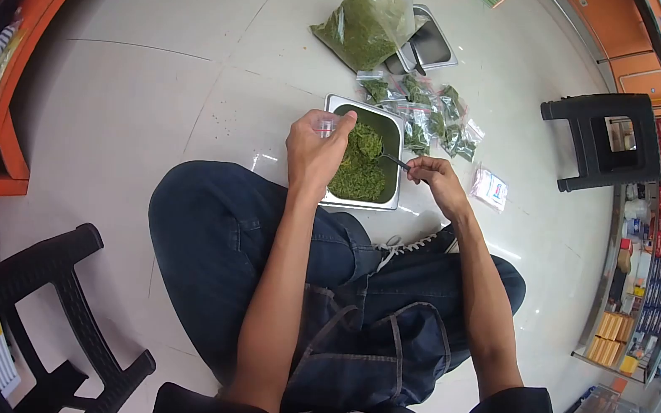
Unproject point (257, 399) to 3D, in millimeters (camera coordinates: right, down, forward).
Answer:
(-79, 206, 210)

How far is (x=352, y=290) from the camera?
39.8 cm

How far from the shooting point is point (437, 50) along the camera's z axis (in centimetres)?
47.1

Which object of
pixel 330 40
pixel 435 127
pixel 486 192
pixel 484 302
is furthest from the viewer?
pixel 486 192

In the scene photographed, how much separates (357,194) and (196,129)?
32.5 centimetres

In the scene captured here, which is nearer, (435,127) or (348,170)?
(348,170)

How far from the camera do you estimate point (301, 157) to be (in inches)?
11.04

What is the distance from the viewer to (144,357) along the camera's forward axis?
378 mm

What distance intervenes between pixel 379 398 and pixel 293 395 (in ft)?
0.461

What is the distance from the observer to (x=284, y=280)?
27.7cm

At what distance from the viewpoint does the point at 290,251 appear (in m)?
0.276

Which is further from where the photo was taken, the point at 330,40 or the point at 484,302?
the point at 330,40

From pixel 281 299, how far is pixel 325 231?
0.405 feet

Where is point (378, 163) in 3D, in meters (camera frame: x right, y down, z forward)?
(0.089, -0.081, 0.475)

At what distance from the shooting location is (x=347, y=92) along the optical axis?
0.490 m

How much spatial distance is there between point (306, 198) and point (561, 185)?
39.99 inches

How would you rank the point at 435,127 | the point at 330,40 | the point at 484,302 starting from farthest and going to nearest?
the point at 435,127 > the point at 330,40 > the point at 484,302

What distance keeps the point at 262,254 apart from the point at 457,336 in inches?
13.37

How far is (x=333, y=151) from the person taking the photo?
283 mm

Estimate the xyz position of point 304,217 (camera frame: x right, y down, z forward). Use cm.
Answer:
(-2.8, 1.2, 27.9)

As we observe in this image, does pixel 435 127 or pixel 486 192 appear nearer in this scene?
pixel 435 127

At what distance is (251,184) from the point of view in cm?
29.0

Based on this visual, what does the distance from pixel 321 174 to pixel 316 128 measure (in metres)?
0.087
